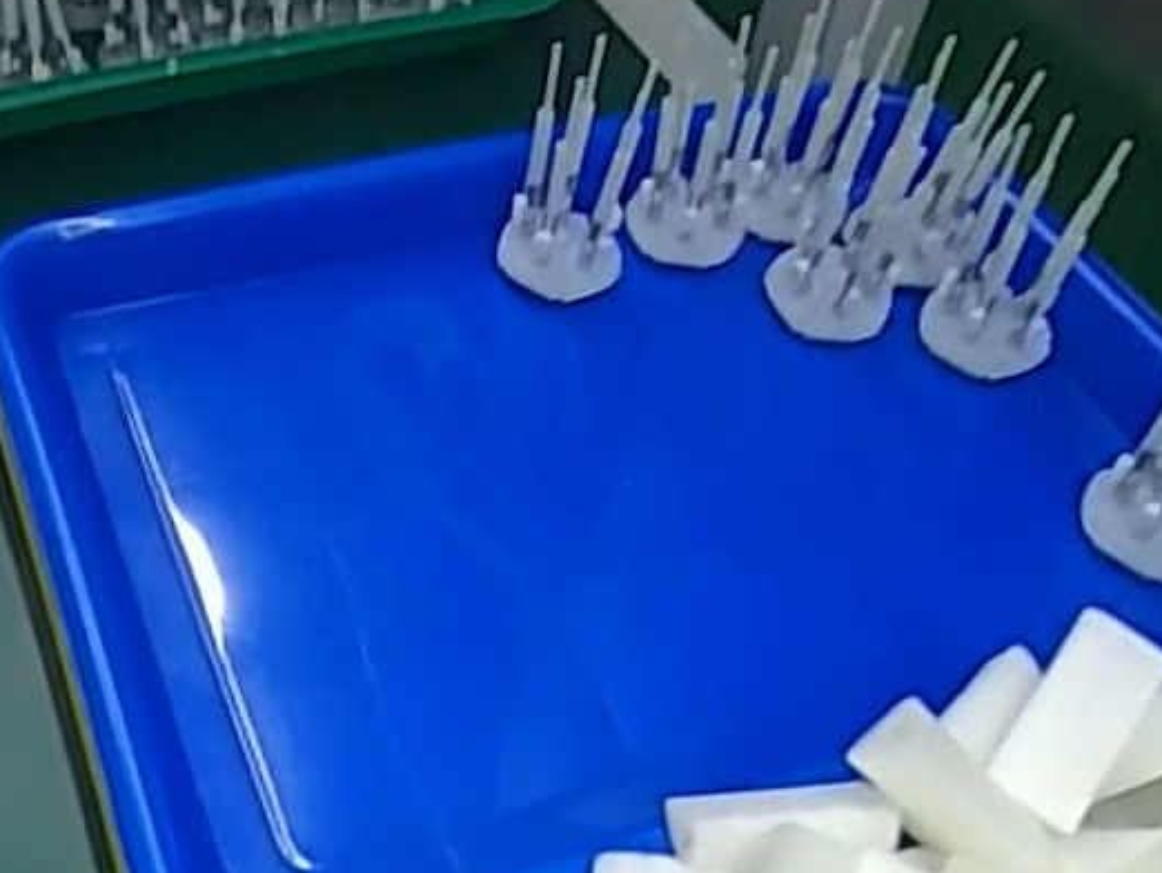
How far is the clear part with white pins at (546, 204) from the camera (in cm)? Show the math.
Edge pixels: (604, 36), (530, 295)
Actual size ≈ 8.4 cm
Size in the image = √((604 - 530)² + (295 - 36)²) = 269 px
Focal length ≈ 1440 px
Depth = focal length × actual size / size in the image = 1440 × 8.4 / 269 = 45.0 cm
